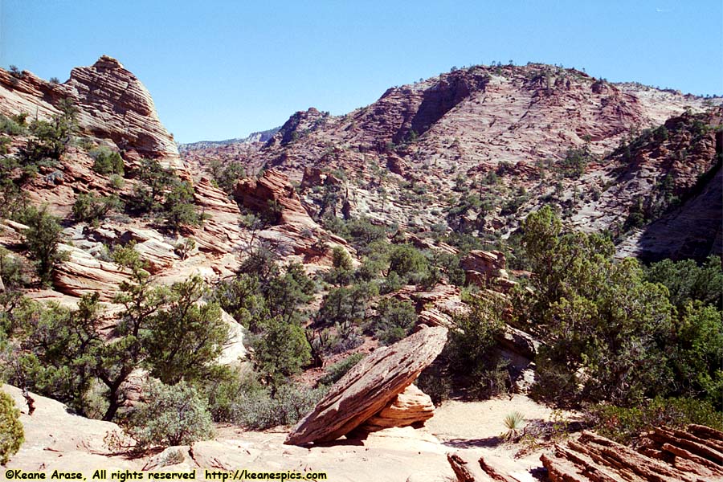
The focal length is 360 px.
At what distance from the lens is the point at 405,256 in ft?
134

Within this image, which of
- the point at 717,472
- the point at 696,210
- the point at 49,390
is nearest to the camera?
the point at 717,472

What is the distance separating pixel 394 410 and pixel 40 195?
32.2m

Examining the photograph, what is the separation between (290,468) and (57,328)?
9.85 m

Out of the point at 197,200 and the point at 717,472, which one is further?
the point at 197,200

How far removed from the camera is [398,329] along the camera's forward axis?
78.6ft

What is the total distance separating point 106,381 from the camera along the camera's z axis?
1085cm

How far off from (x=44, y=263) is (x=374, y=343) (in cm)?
1958

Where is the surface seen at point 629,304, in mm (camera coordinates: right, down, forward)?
(8790, 2069, 11758)

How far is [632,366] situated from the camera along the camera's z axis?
10.7 meters

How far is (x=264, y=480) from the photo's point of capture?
5.58m

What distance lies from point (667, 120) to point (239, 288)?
76.8 metres

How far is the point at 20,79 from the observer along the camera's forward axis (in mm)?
34344

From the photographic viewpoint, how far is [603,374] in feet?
36.1

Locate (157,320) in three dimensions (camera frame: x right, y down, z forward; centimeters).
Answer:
(-665, 258, 1166)

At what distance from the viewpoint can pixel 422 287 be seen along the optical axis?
32688mm

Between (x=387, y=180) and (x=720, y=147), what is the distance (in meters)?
52.0

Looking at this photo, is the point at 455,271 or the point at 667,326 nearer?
the point at 667,326

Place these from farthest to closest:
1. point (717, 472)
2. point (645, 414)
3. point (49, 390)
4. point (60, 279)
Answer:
point (60, 279)
point (49, 390)
point (645, 414)
point (717, 472)

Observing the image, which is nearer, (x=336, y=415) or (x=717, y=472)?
(x=717, y=472)

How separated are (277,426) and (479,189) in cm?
7085

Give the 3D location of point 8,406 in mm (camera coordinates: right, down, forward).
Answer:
(-5157, 2423, 5234)

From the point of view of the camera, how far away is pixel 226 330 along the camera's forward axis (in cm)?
1246
